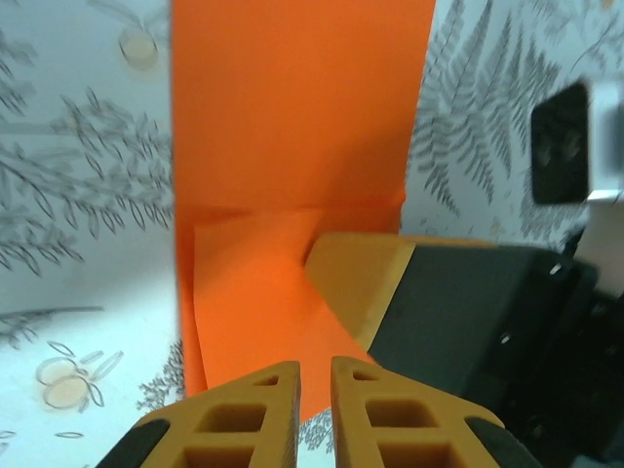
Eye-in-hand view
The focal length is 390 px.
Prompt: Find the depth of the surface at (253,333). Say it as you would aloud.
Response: Fourteen centimetres

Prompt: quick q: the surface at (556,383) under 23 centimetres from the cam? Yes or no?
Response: Yes

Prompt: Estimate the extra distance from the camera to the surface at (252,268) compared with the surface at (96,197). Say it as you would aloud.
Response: Three centimetres

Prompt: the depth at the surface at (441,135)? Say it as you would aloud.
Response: Seventeen centimetres

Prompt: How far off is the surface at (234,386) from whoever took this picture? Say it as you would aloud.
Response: Eight centimetres

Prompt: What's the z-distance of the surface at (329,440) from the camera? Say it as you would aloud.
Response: Eighteen centimetres

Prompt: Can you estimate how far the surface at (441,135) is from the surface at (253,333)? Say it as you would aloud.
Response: Twelve centimetres

